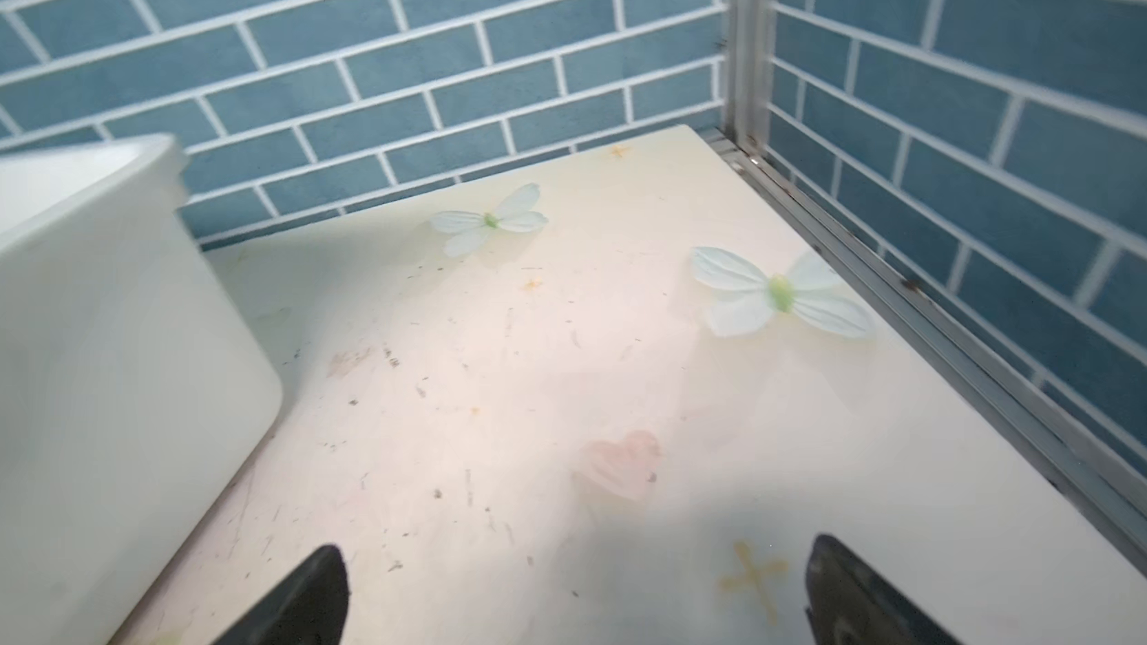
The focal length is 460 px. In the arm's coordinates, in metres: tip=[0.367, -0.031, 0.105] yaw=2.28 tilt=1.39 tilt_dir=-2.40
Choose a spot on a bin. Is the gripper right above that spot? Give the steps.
Bin: at (39, 401)
Spot straight below the gripper: below the picture
Error right in the picture ≈ -0.184 m
Error up in the picture ≈ 0.065 m
Picture right, in the arm's axes = (cos(yaw), sin(yaw)) = (cos(2.28), sin(2.28)) = (-0.651, 0.759)
Picture up, in the arm's axes = (-sin(yaw), cos(yaw)) = (-0.759, -0.651)
Move = error right × picture right + error up × picture up = -0.184 × (-0.651, 0.759) + 0.065 × (-0.759, -0.651) = (0.070, -0.182) m
Target = tip + move = (0.367, -0.031) + (0.070, -0.182) = (0.437, -0.213) m
Length of the move = √(0.070² + (-0.182)²) = 0.195 m
Lined up (within 0.02 m)? 0.195 ≥ 0.02, so no
